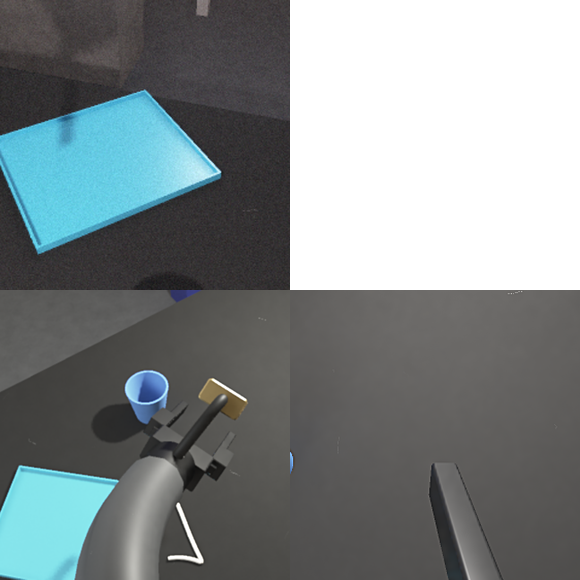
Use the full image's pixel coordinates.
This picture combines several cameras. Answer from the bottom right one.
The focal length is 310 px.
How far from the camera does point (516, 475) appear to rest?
0.323 meters

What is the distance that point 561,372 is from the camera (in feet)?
1.184

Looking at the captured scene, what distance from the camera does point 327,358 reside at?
1.352ft

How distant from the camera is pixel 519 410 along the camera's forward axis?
0.349 metres

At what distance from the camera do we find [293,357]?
1.383ft

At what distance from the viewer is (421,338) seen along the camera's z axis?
40.5cm
